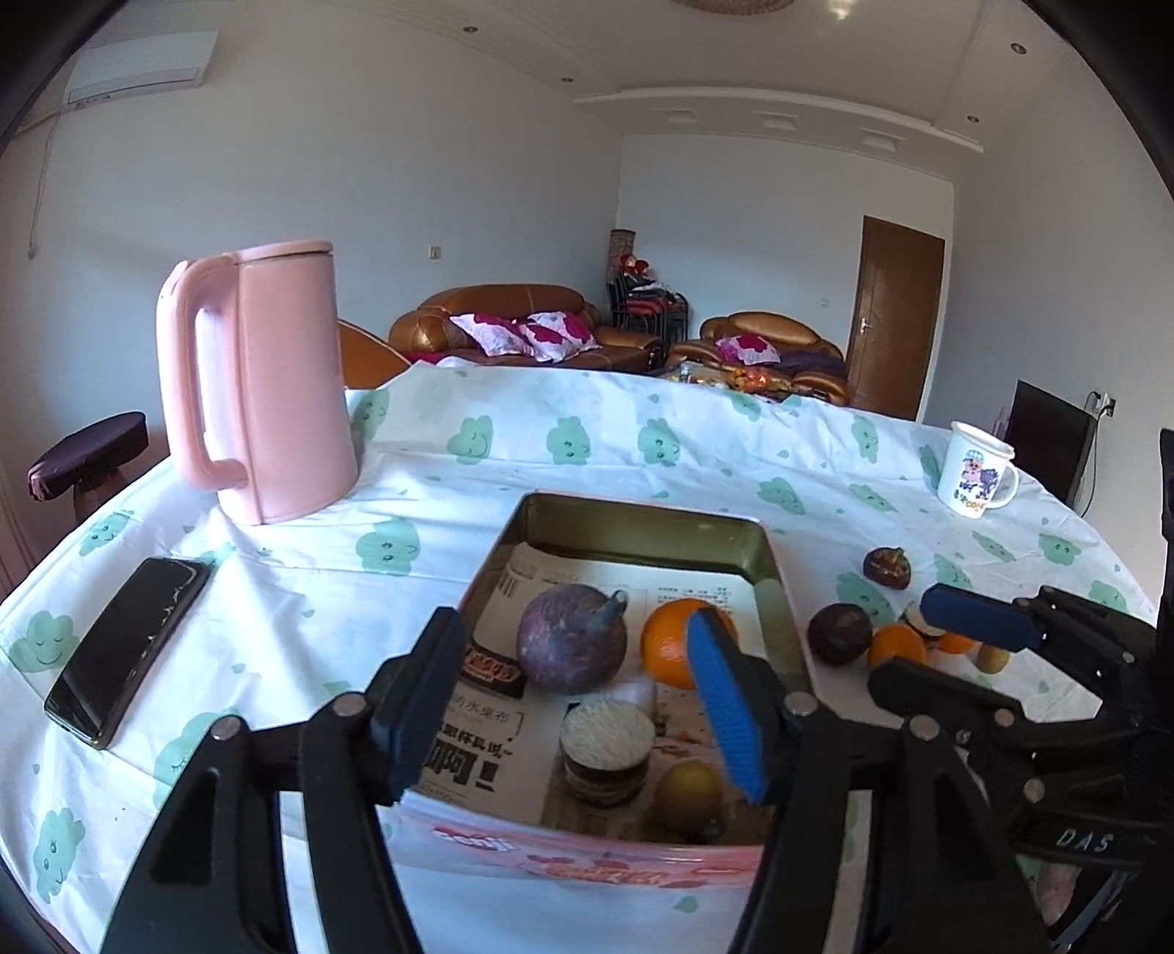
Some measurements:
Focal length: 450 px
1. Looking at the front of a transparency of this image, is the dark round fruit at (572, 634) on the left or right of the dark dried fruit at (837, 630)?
left
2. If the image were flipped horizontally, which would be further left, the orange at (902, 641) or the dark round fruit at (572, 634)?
the orange
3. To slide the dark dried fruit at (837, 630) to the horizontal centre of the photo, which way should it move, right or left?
left
